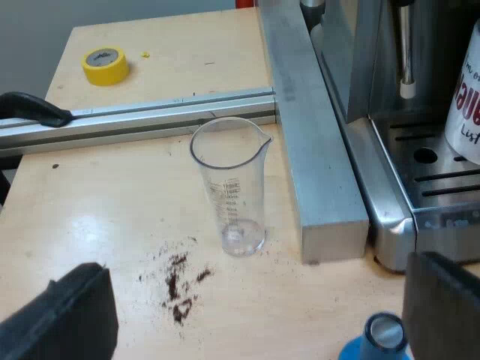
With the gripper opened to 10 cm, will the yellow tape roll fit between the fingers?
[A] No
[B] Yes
B
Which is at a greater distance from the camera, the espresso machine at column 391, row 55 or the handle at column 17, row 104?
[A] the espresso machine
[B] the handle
B
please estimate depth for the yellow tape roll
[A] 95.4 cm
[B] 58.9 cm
B
